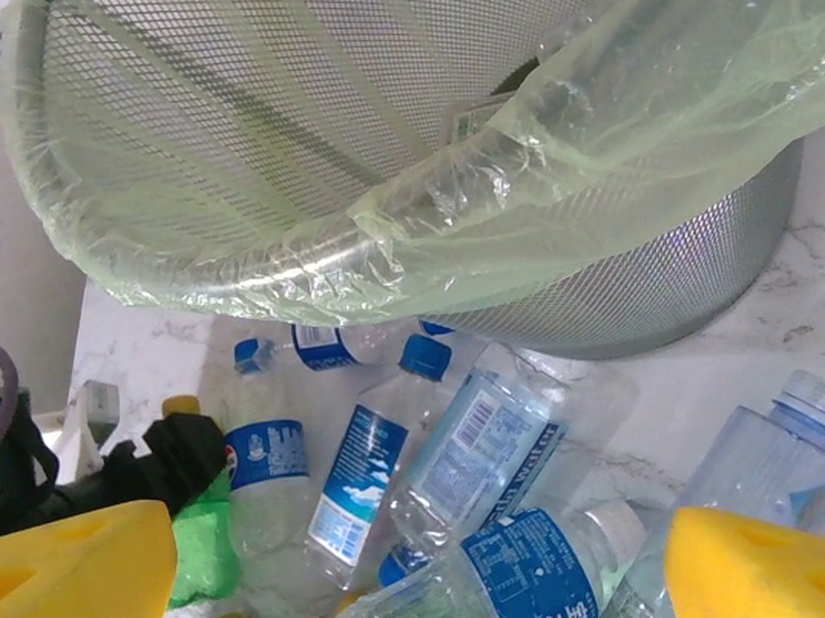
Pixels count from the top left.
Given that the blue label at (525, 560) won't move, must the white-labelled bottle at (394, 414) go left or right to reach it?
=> Right.
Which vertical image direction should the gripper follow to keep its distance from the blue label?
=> Up.
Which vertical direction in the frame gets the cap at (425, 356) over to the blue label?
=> Down.
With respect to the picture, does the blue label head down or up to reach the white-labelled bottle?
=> Up.
